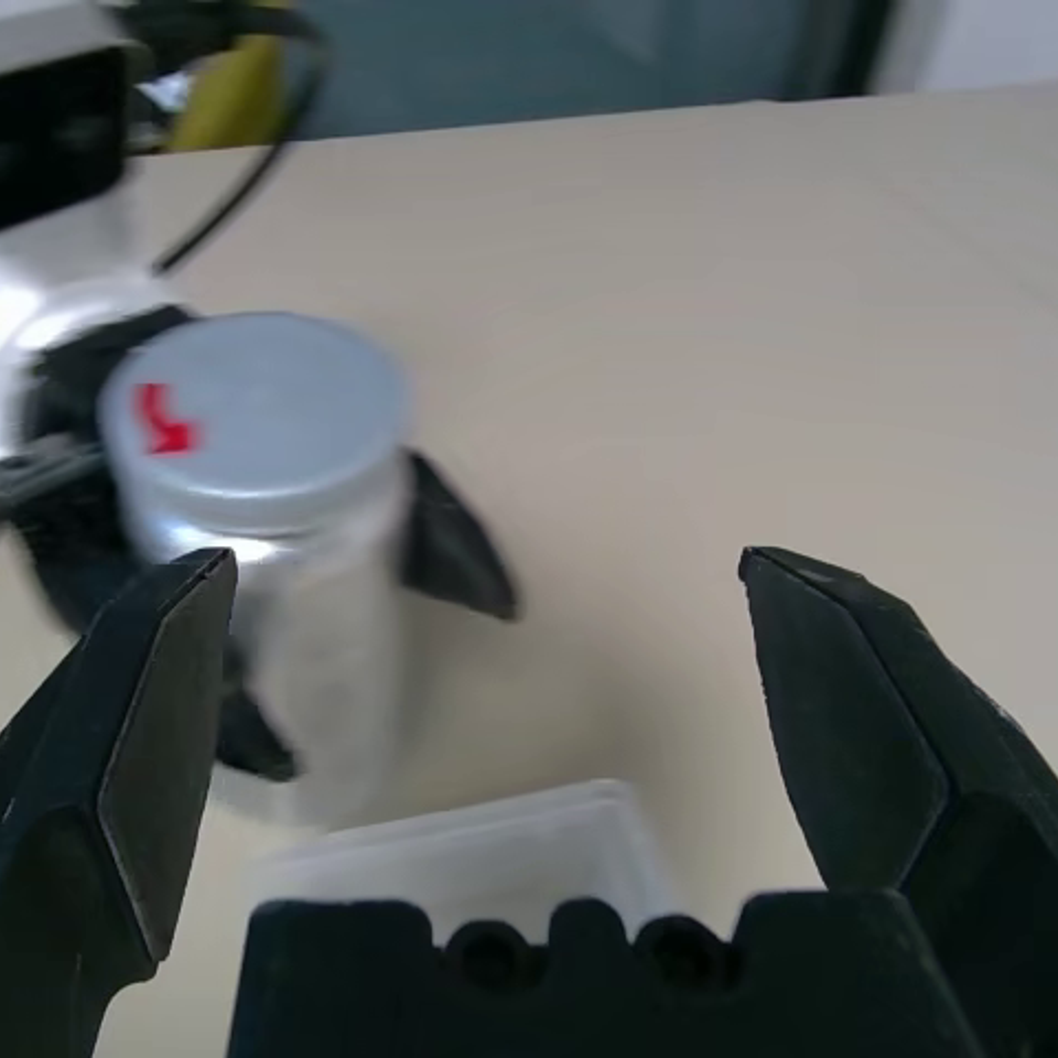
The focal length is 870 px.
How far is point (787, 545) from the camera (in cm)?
35.0
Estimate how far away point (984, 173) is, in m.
0.64
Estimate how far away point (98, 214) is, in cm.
19.3
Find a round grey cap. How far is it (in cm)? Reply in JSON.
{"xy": [254, 419], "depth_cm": 15.2}
